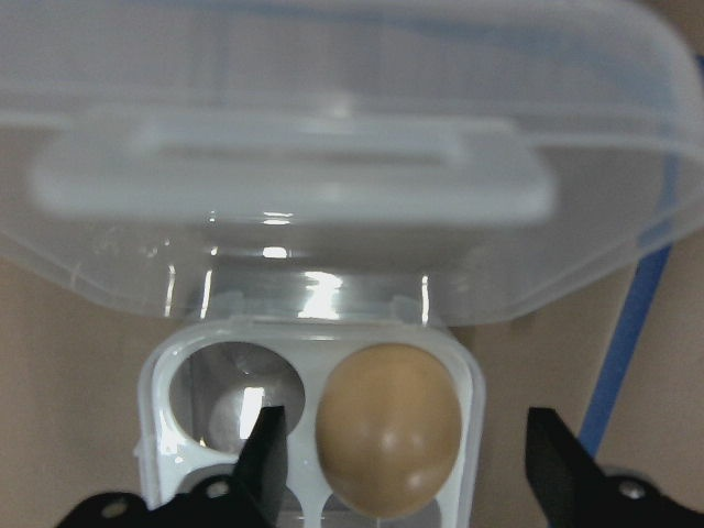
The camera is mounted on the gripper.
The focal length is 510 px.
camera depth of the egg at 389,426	5.3 in
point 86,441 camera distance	7.6 in
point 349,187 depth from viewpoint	6.6 in
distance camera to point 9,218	6.7 in
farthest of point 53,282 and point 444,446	point 53,282
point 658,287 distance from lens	7.3 in
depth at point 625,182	6.9 in
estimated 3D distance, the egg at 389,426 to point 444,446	0.6 in
